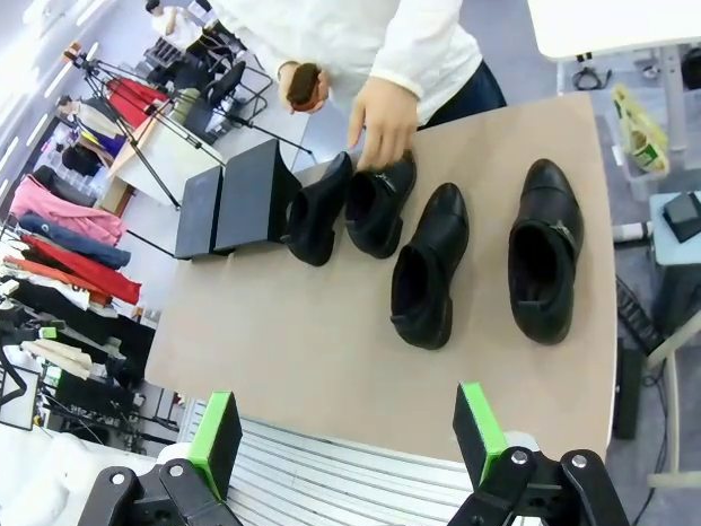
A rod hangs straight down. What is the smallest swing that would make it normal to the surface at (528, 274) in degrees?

About 42°.

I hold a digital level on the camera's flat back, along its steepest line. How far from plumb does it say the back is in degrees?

About 43°.

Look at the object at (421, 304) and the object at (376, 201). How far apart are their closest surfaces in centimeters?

About 7.0 centimetres.

